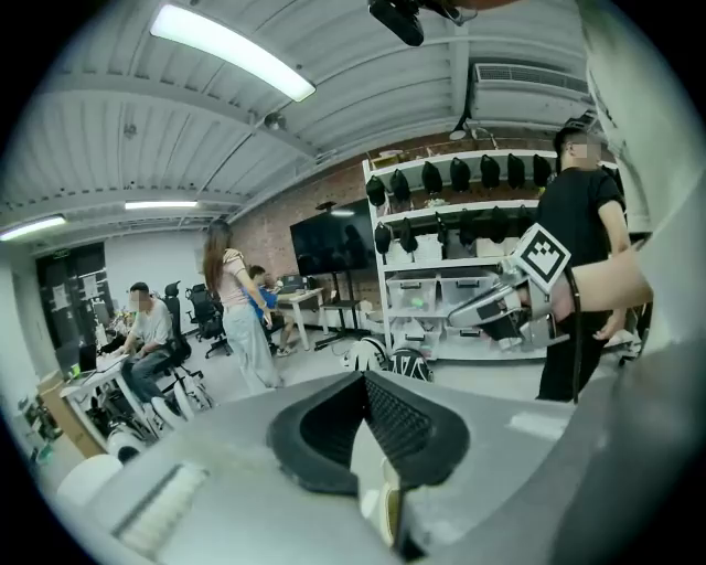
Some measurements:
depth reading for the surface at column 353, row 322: 2.33 m
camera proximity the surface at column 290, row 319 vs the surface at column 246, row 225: the surface at column 290, row 319
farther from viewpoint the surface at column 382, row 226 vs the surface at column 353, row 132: the surface at column 353, row 132
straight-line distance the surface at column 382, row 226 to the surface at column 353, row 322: 1.47 m
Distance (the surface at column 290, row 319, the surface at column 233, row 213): 3.00 m
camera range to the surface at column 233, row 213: 3.10 m
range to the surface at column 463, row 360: 1.39 m
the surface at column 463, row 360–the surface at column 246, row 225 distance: 4.30 m
